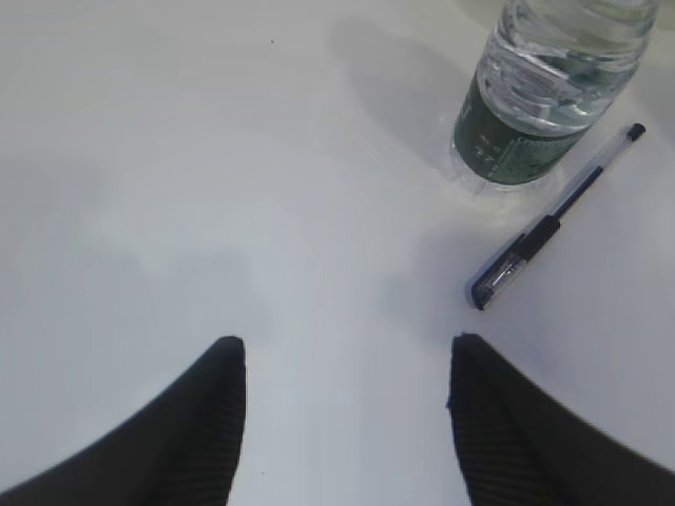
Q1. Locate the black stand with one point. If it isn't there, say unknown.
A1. unknown

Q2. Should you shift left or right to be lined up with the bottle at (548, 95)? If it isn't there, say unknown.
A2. right

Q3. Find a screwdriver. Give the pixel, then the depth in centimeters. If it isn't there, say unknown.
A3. unknown

